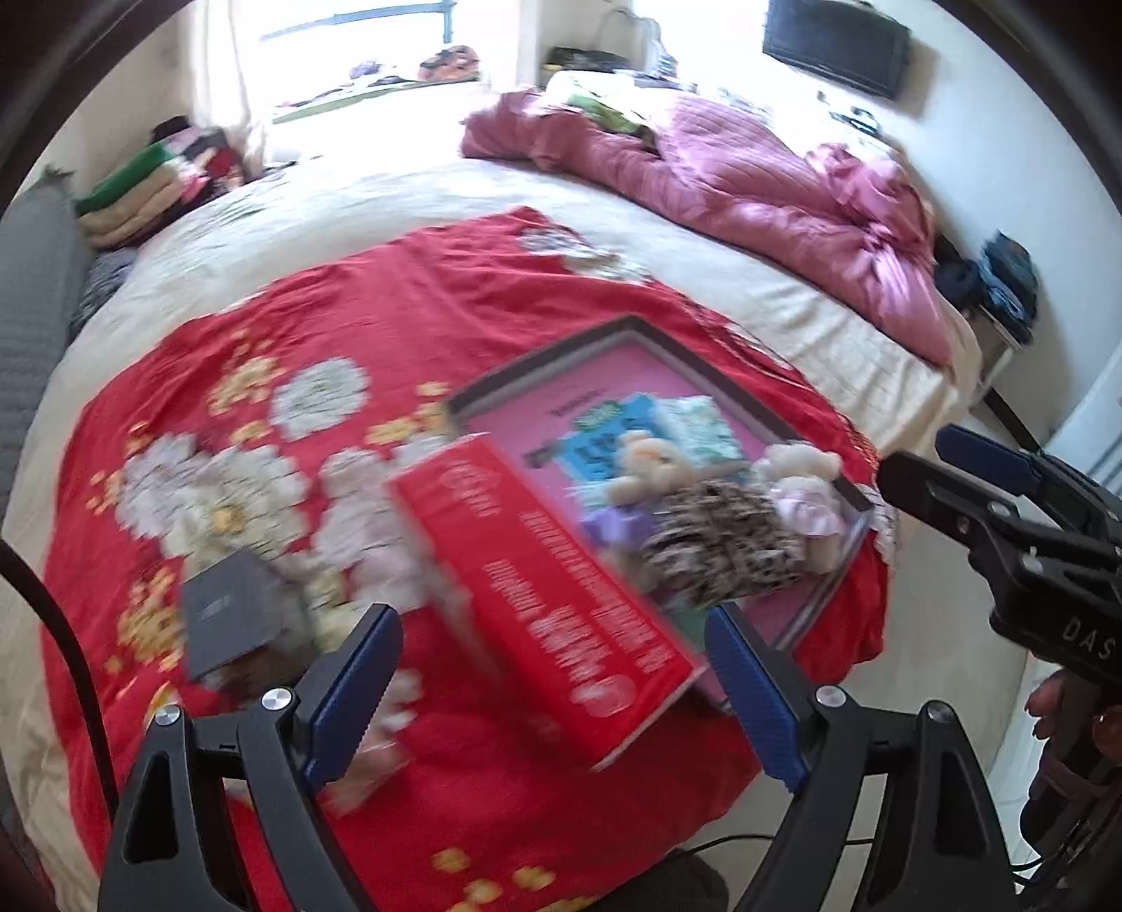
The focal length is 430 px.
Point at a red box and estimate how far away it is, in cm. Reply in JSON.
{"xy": [594, 656], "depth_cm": 18.1}
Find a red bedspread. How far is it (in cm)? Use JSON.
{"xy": [484, 815], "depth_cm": 19.3}
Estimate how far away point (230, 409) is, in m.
0.36
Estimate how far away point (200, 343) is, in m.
0.40
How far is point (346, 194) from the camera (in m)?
0.75
